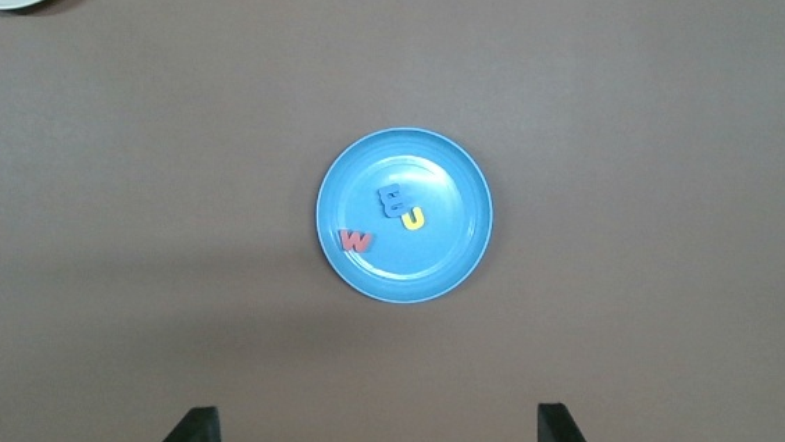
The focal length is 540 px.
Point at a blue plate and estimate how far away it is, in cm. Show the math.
Location: (405, 206)
Endpoints: (317, 215), (492, 215)
Span in the image = 492 - 317 = 175 px
Physical span ≈ 19.7 cm
Depth = focal length · physical span / span in the image = 540 · 19.7 / 175 = 60.8 cm
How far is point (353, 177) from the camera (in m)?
0.613
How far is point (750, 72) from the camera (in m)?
0.631
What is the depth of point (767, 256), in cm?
65.0
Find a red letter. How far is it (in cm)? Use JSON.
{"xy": [352, 241], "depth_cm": 61.5}
